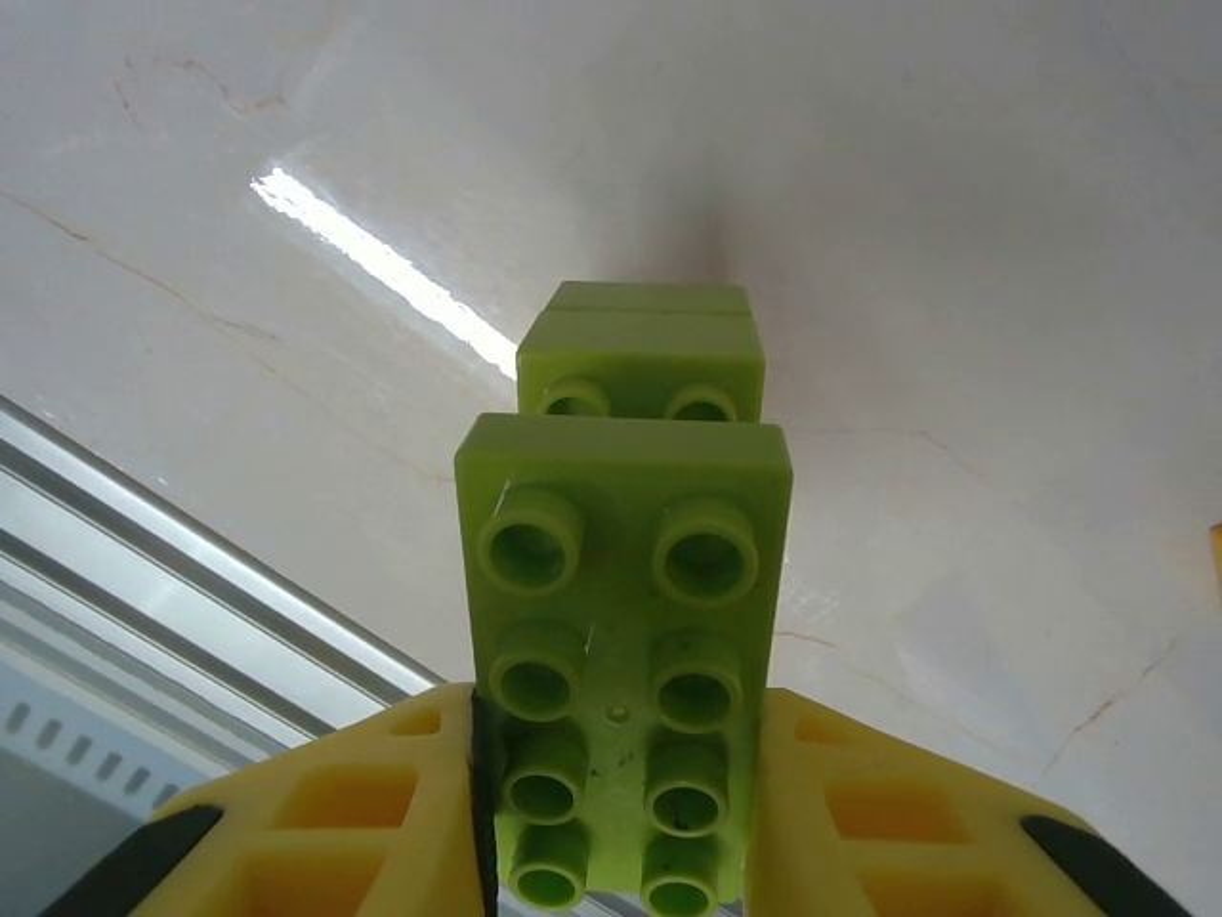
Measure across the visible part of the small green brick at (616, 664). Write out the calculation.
True size: about 3.1 cm
Edge pixels: (475, 658), (765, 671)
Size in pixels = sqrt((765 - 475)^2 + (671 - 658)^2) = 290 px
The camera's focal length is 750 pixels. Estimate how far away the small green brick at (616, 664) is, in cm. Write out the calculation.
Distance = focal length * true size / size in pixels = 750 * 3.1 / 290 = 8.0 cm
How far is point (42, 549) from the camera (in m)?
0.216
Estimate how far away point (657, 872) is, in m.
0.088
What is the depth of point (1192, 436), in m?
0.171
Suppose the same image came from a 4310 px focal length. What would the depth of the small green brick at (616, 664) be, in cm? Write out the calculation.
Distance = focal length * true size / size in pixels = 4310 * 3.1 / 290 = 46.1 cm
